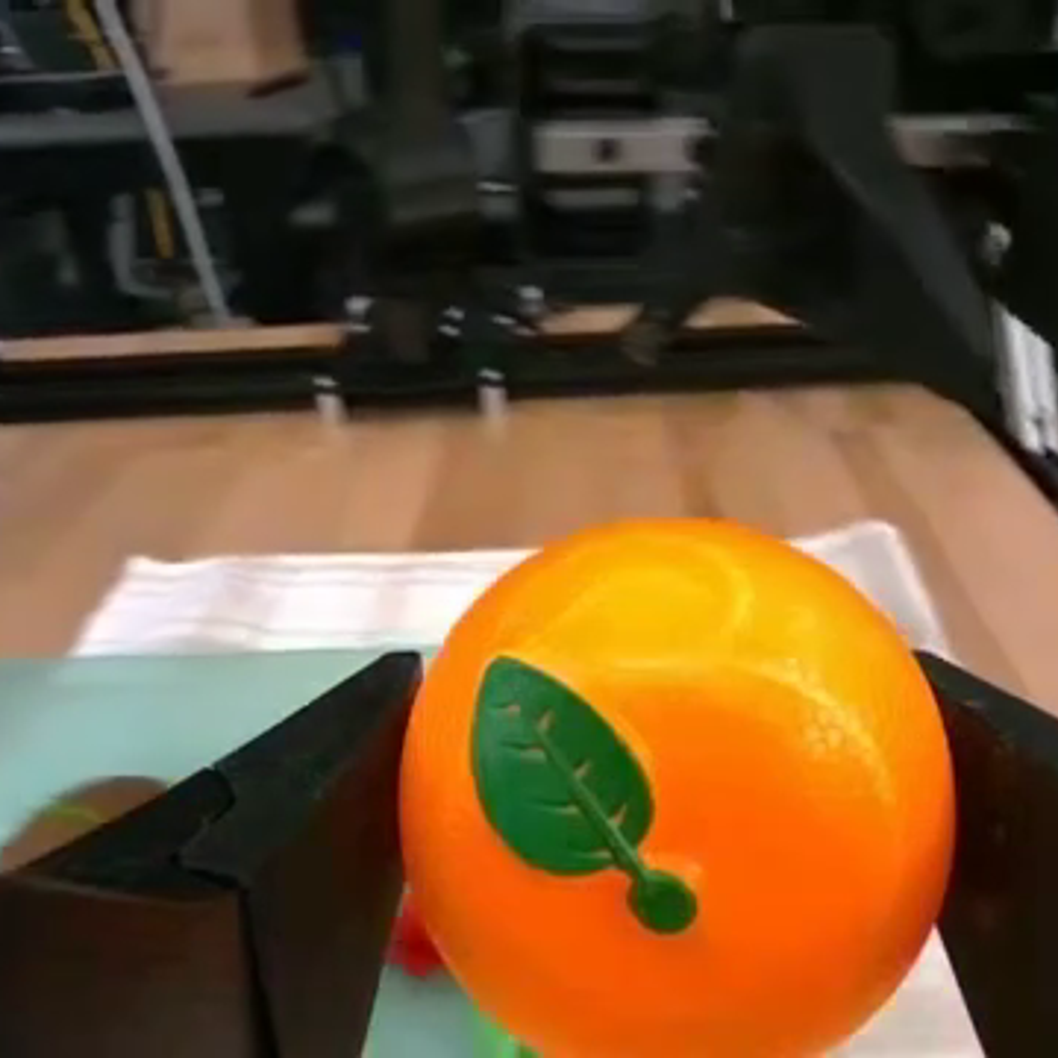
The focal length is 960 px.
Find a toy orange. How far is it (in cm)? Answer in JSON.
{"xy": [674, 806], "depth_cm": 7.4}
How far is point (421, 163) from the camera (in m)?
0.546
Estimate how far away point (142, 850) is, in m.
0.063
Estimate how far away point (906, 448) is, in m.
0.550
